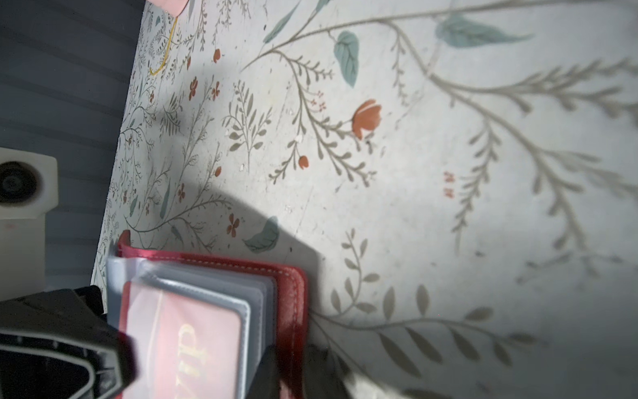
So how far away from us is the surface at <430, 169> in this picture in centimetres? Number only.

7.8

Can you tell how far the red card at <187, 360> is from the camera in centimetres? Number only.

9.7

What's the depth to the surface at <294, 398> in centimetres? Number only.

8.8

What depth would a depth sensor at the camera report for the surface at <312, 237> in centimetres? Number only.

10.3

Please estimate how far the surface at <294, 398> lies from the red card at <187, 360>. (Unit: centimetres) Number only.

4.3

Depth estimate for the surface at <82, 208>, please. (Unit: centimetres) Number only.

43.5

